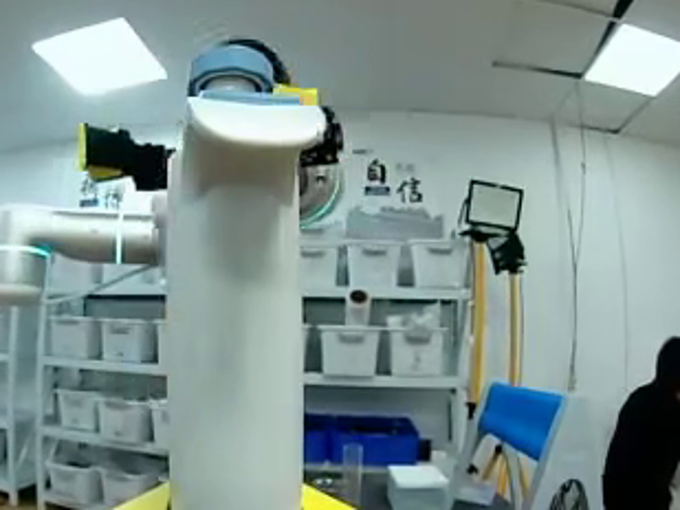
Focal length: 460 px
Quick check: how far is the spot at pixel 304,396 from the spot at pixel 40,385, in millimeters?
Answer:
about 1567 millimeters
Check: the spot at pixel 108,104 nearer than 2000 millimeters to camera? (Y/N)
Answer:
N
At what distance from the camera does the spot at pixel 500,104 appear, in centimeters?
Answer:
about 284.4 centimeters
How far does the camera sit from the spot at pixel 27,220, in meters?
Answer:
about 0.696 meters
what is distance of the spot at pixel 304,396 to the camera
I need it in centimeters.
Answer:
about 265.2 centimeters
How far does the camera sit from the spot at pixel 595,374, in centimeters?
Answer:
about 260.7 centimeters
